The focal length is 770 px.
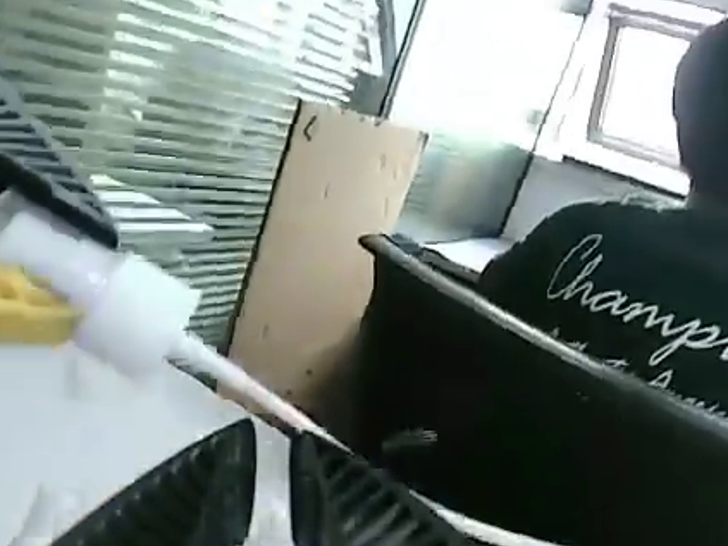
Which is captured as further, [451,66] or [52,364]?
[451,66]

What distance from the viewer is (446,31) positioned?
1.472 m

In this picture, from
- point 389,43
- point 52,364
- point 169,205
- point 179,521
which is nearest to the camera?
point 179,521

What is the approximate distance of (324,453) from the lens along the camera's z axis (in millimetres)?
119

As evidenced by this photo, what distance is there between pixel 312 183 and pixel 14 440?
2.593ft

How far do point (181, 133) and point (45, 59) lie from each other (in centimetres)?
22.2

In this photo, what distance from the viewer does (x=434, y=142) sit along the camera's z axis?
159.5cm

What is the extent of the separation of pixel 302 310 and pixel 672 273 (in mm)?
684

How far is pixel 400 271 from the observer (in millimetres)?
677

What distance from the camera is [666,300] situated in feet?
2.697

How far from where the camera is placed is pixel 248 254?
1223 mm

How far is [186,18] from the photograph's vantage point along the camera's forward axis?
3.235 feet

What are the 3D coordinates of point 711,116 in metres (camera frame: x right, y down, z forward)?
(0.371, -0.166, 0.868)

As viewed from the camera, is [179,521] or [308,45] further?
[308,45]

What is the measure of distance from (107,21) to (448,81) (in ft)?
2.615

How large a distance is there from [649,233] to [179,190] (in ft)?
1.983

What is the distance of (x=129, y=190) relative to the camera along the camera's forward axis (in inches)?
39.58

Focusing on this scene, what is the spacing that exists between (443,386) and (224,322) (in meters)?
0.626

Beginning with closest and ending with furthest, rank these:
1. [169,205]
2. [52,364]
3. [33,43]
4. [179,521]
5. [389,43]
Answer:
[179,521] < [52,364] < [33,43] < [169,205] < [389,43]

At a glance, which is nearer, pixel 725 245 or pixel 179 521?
pixel 179 521

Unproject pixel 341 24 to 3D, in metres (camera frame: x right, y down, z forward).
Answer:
(-0.035, -0.380, 1.220)

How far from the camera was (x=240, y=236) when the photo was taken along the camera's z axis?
120.1cm

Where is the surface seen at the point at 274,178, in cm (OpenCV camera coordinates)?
(-13.7, -14.5, 119.1)
